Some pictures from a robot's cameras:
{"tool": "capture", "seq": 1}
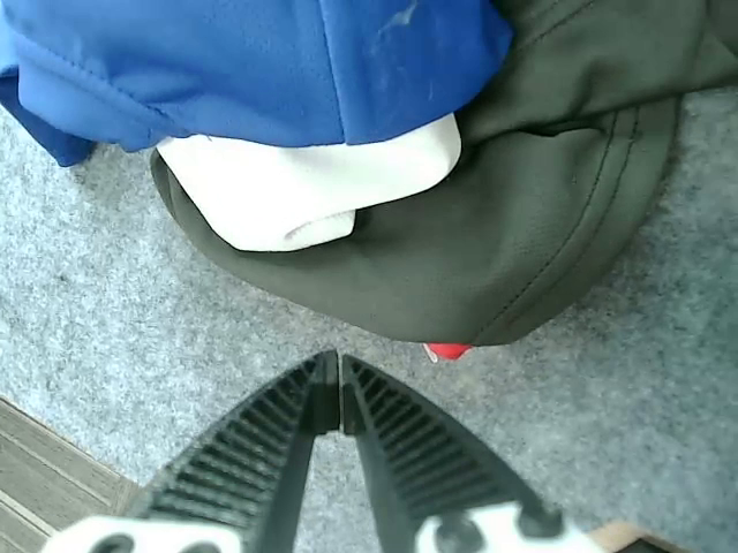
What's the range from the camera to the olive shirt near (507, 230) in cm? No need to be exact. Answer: 16 centimetres
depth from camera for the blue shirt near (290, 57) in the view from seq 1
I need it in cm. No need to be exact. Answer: 12 centimetres
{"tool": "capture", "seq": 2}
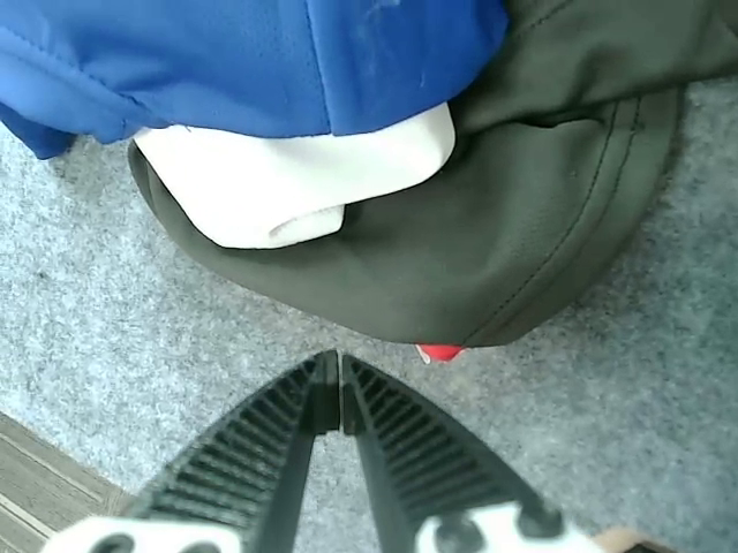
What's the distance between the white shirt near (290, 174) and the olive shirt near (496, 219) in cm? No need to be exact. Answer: 6 centimetres
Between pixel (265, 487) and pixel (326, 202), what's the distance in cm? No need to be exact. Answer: 9 centimetres
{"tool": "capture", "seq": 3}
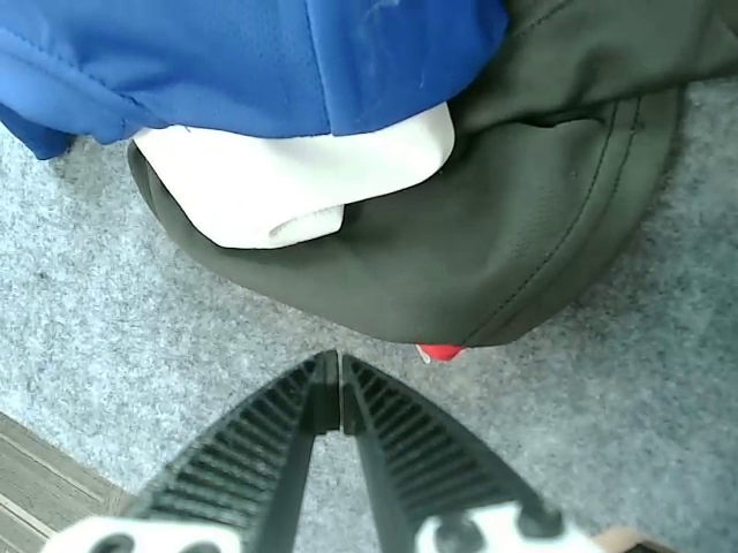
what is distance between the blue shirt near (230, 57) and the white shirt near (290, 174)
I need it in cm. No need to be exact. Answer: 4 centimetres
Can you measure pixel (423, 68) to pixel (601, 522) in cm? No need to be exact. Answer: 16 centimetres
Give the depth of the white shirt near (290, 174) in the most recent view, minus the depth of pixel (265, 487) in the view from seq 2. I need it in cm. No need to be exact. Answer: 6 centimetres
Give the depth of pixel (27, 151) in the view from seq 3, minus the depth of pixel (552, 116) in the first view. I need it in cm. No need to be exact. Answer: 10 centimetres
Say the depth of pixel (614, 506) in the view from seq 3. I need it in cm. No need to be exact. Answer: 18 centimetres
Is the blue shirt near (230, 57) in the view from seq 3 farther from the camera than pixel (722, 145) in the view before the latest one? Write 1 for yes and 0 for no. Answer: 0
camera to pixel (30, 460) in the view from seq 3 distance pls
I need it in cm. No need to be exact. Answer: 123 centimetres
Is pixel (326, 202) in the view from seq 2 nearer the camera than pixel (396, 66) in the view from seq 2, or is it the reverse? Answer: pixel (396, 66) in the view from seq 2
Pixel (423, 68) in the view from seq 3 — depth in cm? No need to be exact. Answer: 12 centimetres
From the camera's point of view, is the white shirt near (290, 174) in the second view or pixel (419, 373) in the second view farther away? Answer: pixel (419, 373) in the second view
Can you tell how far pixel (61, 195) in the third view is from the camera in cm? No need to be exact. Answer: 25 centimetres
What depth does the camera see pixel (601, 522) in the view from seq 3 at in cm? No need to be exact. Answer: 18 centimetres
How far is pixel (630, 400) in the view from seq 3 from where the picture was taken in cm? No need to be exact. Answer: 17 centimetres
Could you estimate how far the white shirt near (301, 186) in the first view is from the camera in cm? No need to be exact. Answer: 16 centimetres
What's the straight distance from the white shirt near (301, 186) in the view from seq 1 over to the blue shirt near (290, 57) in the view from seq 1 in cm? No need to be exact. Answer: 4 centimetres
